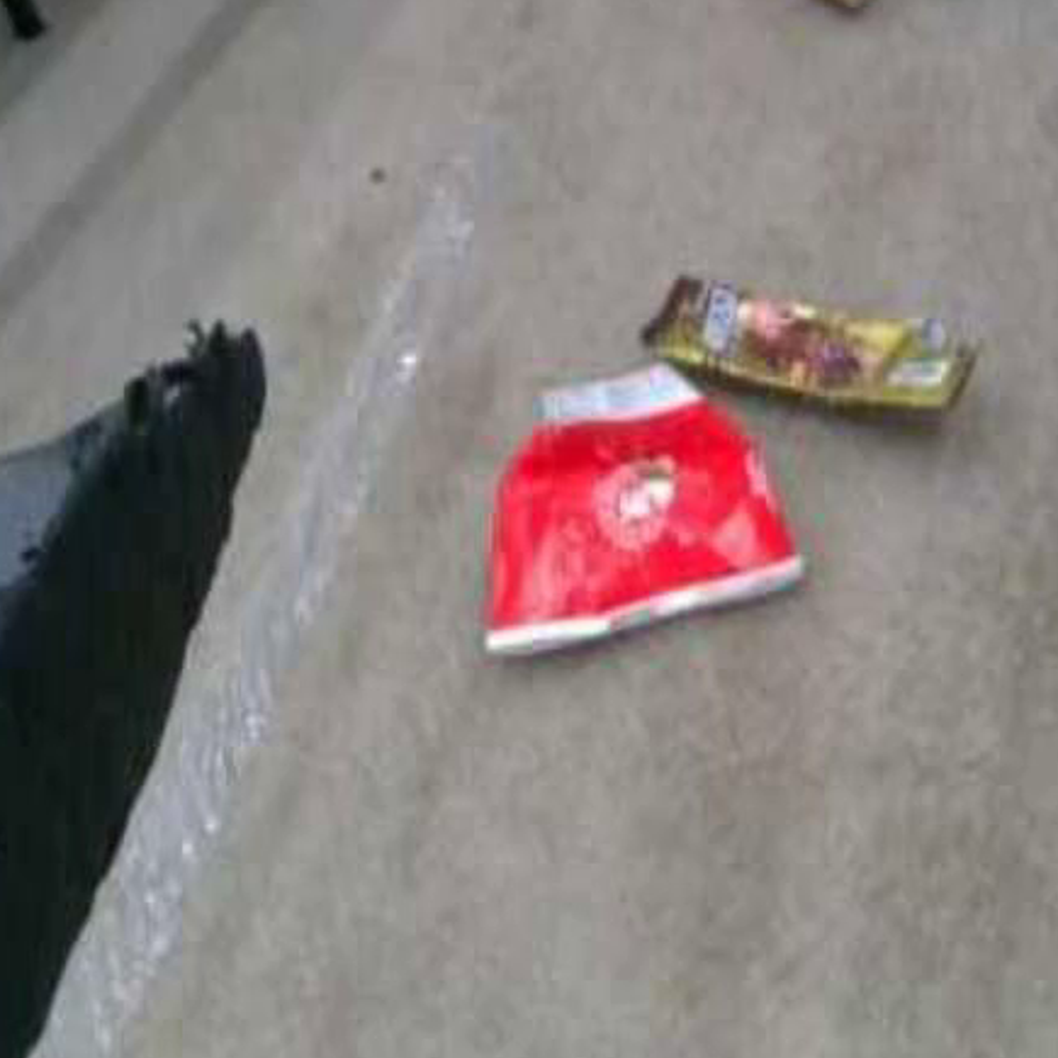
<question>Actual length of the red snack bag, please. Measure in meters. Digits only.</question>
<answer>0.148</answer>
<question>For this image, determine the depth of the red snack bag. Measure in meters. Digits only.</question>
<answer>0.632</answer>
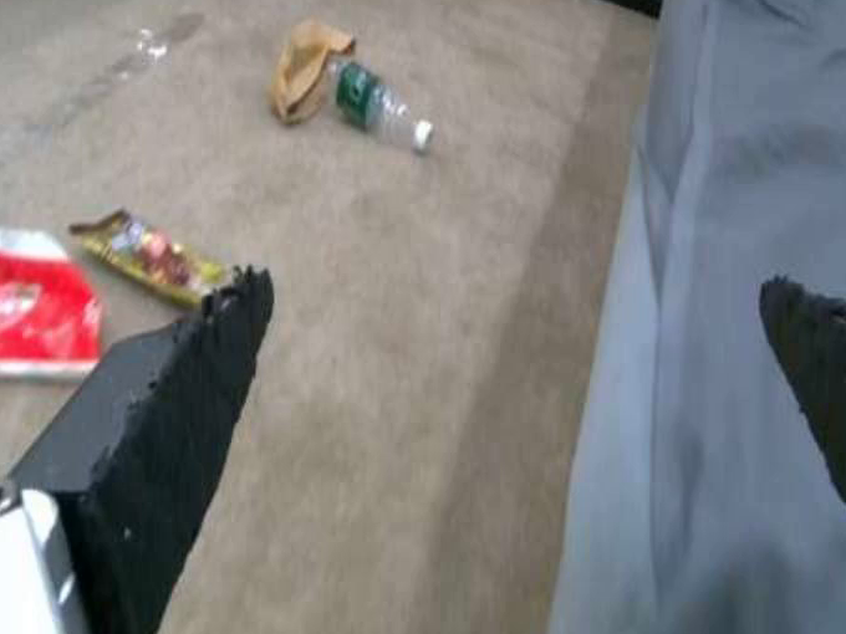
<question>Actual length of the bottle, please. Measure in meters. Digits only.</question>
<answer>0.177</answer>
<question>For this image, determine the depth of the bottle. Measure in meters. Digits only.</question>
<answer>0.899</answer>
